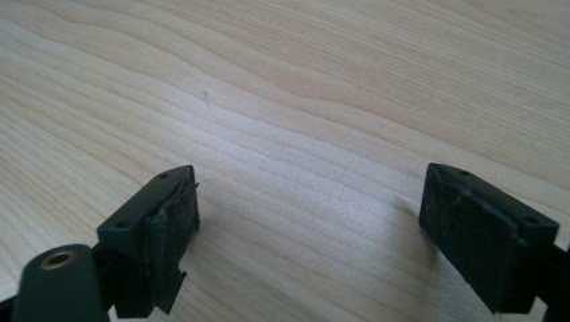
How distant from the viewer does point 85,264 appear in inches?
2.08

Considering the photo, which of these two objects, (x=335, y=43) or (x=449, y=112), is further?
(x=335, y=43)

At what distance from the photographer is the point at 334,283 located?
9.3cm

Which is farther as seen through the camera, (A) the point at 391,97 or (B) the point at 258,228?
(A) the point at 391,97

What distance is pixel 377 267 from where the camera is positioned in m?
0.096

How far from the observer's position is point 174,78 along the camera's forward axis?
0.136 meters

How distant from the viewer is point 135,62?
0.141m

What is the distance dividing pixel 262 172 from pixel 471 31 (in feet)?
0.449

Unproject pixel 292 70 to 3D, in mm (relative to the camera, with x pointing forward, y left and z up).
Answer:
(139, -4, 43)

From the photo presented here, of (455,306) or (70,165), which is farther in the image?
(70,165)

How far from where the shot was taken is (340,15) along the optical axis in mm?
160

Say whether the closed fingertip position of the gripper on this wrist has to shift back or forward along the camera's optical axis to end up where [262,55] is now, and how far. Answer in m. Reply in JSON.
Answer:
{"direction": "forward", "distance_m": 0.032}

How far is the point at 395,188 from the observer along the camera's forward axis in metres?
0.110

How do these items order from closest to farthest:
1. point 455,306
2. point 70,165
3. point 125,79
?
point 455,306, point 70,165, point 125,79

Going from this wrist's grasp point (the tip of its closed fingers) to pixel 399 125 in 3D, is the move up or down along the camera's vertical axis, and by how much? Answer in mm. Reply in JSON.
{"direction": "up", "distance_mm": 22}

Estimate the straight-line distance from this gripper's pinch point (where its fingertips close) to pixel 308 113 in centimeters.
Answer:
3.1

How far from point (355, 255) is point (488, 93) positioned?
0.101 metres

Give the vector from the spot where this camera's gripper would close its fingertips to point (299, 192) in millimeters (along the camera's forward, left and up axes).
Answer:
(-4, 3, -5)

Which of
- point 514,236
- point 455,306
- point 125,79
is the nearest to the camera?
point 514,236

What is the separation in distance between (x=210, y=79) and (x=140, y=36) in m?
0.051

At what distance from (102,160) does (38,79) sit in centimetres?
6.1

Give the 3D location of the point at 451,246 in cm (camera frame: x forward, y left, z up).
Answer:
(7.6, -4.4, -2.2)

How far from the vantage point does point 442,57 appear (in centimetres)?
14.5

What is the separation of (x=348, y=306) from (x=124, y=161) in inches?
3.83

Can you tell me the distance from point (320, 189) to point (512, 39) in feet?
0.446

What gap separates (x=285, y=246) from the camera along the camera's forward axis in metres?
0.099

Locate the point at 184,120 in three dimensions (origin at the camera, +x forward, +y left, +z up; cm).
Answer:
(12.4, 4.2, 1.7)
